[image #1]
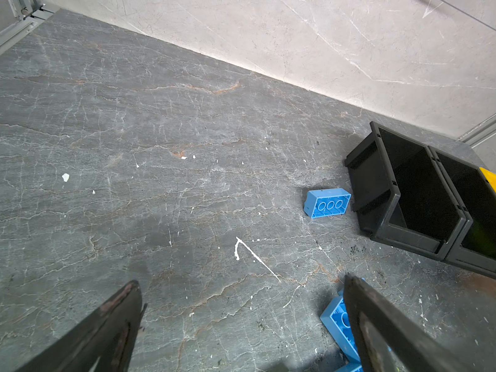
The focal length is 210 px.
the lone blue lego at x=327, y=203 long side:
7.0 centimetres
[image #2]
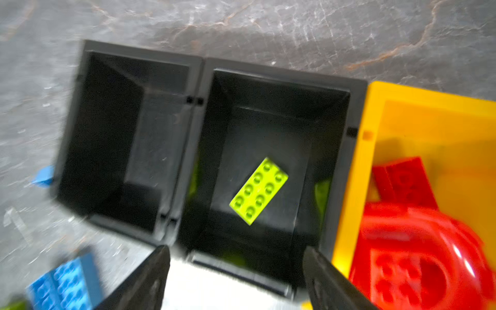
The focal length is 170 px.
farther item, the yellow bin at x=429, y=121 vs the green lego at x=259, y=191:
the green lego
